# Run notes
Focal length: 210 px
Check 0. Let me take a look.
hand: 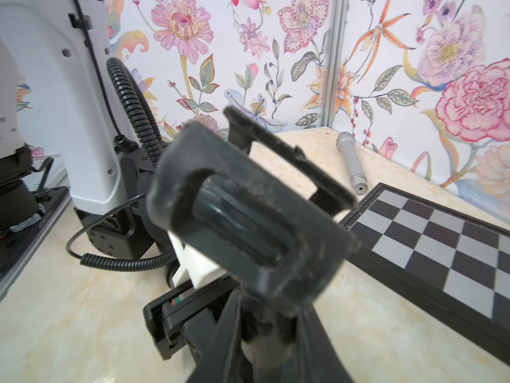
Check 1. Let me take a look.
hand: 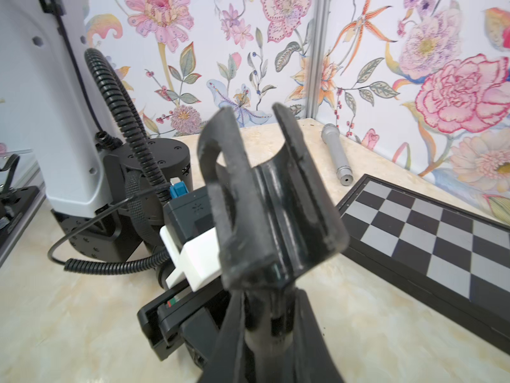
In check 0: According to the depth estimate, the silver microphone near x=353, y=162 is 0.45 meters from the camera.
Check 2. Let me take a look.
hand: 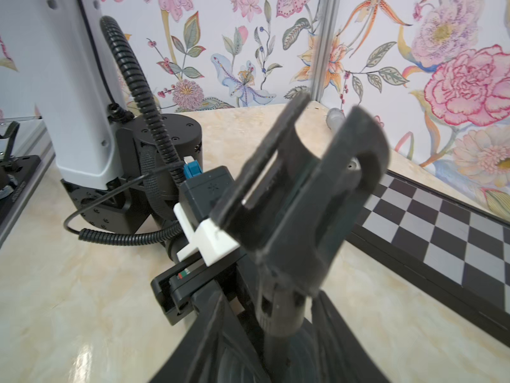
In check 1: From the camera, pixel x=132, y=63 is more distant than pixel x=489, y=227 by 0.29 meters.
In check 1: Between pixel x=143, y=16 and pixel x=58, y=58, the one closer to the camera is pixel x=58, y=58.
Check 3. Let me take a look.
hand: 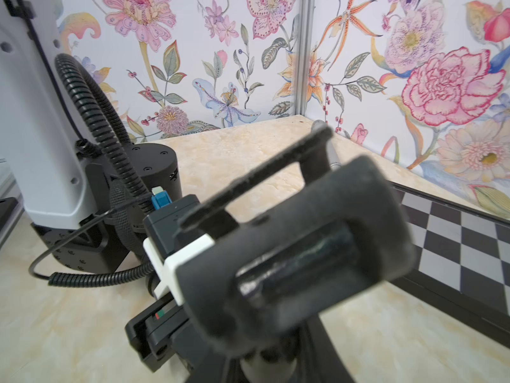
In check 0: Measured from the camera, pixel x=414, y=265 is 0.23 meters away.
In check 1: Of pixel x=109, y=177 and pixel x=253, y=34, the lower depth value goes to pixel x=109, y=177.
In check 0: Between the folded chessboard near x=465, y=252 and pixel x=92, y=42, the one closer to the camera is pixel x=92, y=42.
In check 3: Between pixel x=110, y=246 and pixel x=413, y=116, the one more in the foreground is pixel x=110, y=246.
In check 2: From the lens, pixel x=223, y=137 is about 0.52 meters away.
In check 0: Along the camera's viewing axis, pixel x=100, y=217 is 0.22 meters out.
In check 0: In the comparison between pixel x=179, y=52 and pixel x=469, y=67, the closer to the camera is pixel x=469, y=67.
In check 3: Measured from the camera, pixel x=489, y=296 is 0.20 meters away.
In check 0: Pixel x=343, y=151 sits 0.50 meters from the camera.
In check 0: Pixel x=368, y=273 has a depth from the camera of 0.27 meters.
